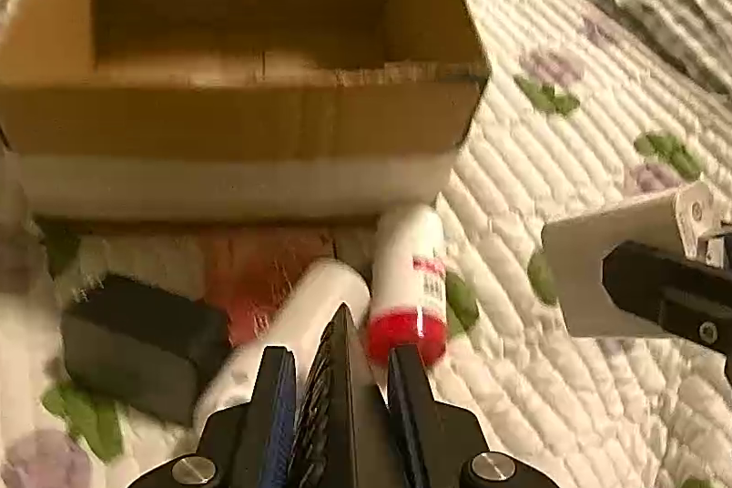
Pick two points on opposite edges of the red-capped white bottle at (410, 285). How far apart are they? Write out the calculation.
Physical size ~ 3.3 cm
Opposite edges: (373, 285), (444, 285)
Size in the image = 444 - 373 = 71 px
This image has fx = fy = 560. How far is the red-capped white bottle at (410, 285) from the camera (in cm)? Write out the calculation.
Distance from the camera = focal length * physical size / size in the image = 560 * 3.3 / 71 = 26.0 cm
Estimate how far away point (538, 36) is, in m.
0.41
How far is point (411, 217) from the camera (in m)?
0.28
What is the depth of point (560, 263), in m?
0.16
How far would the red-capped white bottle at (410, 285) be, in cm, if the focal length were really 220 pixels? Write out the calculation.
Distance from the camera = focal length * physical size / size in the image = 220 * 3.3 / 71 = 10.2 cm
